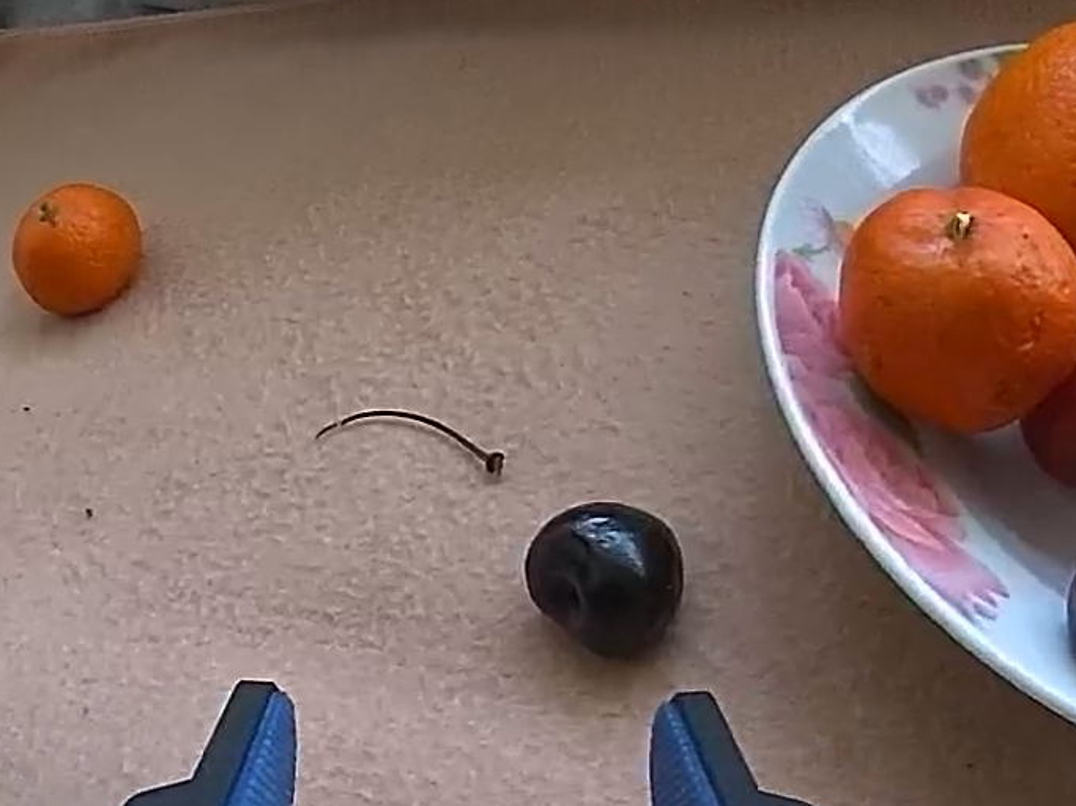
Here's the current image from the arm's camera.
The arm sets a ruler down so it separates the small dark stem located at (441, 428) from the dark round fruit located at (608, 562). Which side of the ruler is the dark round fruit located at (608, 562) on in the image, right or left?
right

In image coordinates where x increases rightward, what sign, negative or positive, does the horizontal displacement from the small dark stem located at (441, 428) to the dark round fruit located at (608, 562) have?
positive

